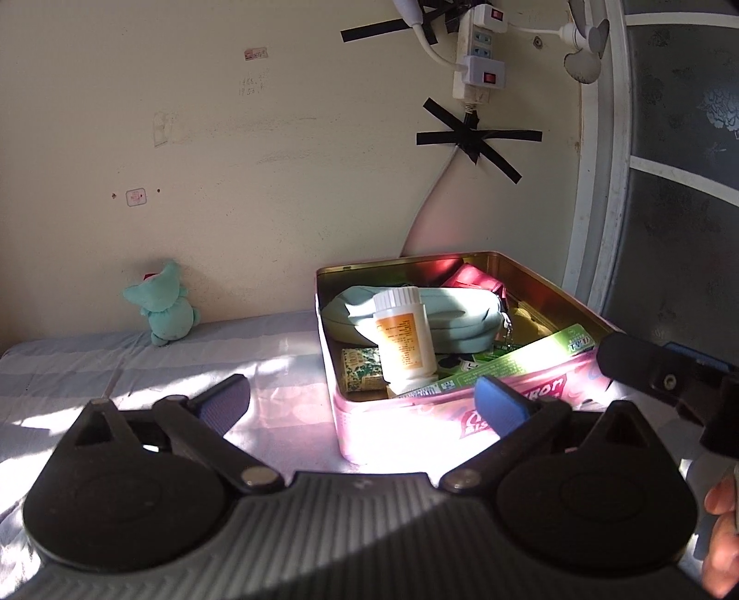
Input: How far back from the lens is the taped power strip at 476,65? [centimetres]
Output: 35.1 cm
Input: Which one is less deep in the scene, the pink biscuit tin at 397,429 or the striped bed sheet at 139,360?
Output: the pink biscuit tin
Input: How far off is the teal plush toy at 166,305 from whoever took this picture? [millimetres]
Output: 420 mm
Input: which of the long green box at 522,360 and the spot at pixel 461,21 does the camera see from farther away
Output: the spot at pixel 461,21
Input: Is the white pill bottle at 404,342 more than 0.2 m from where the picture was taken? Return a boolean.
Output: true
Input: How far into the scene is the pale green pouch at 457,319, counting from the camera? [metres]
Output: 0.337 m
